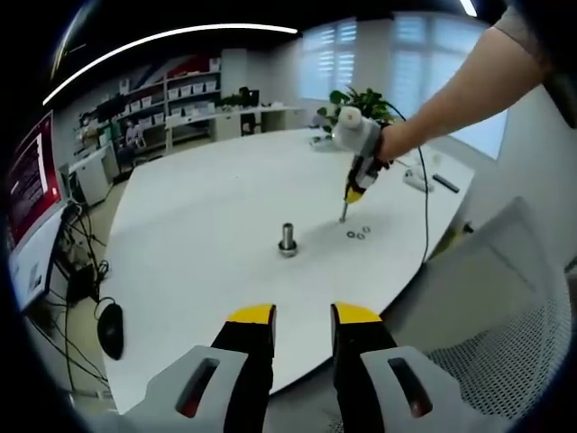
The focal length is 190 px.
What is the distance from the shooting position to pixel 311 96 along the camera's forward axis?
3.32 m

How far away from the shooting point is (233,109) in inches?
114.03

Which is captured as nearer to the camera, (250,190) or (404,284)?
(404,284)

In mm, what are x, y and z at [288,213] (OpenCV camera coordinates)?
(-33, -17, 483)

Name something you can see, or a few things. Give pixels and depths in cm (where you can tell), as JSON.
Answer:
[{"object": "metal threaded stud", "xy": [288, 239], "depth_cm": 35.2}, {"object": "dark remote", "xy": [444, 183], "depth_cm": 74.1}, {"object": "grey mesh chair", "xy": [505, 325]}, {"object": "plant", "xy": [365, 99], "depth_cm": 85.1}, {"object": "red screen", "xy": [32, 180]}, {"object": "white table", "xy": [207, 216], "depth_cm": 45.4}]

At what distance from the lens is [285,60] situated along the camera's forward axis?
137.68 inches

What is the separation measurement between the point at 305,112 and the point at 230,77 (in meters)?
2.75

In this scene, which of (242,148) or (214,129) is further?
(214,129)

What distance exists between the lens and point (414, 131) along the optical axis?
0.25 m

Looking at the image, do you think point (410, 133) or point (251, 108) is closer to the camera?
point (410, 133)

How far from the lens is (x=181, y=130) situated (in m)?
3.86

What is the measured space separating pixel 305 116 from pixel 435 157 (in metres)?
3.07

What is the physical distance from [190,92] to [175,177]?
16.170ft

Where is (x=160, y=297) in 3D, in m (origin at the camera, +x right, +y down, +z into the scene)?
(-0.261, 0.142, 0.260)

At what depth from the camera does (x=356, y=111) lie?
264 millimetres

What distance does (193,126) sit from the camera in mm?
4002

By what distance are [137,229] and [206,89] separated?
5.28 m

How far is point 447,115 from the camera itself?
196 mm
